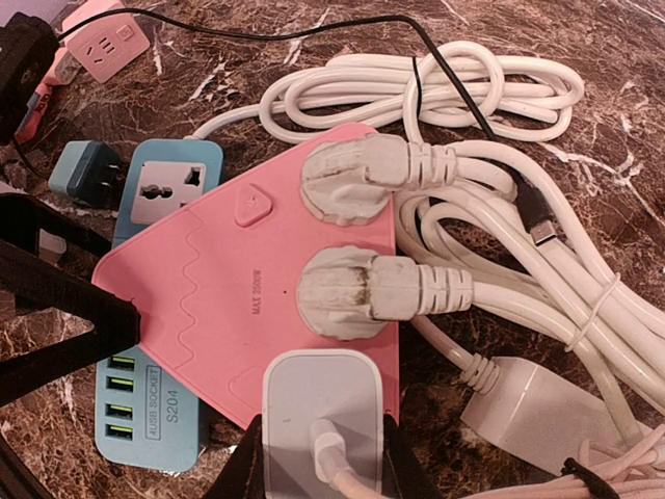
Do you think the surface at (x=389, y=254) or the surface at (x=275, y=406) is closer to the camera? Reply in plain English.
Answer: In the depth comparison of the surface at (x=389, y=254) and the surface at (x=275, y=406), the closer one is the surface at (x=275, y=406).
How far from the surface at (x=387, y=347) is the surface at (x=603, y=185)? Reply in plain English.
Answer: The distance from the surface at (x=603, y=185) to the surface at (x=387, y=347) is 0.162 m.
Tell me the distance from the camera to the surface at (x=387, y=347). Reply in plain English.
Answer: The depth of the surface at (x=387, y=347) is 0.119 m.
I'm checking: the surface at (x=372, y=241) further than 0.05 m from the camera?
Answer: Yep
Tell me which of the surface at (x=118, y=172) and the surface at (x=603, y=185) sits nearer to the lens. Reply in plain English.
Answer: The nearer to the camera, of the surface at (x=118, y=172) and the surface at (x=603, y=185), is the surface at (x=603, y=185).
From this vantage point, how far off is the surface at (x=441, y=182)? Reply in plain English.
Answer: Seen from the camera, the surface at (x=441, y=182) lies at a depth of 0.114 m.
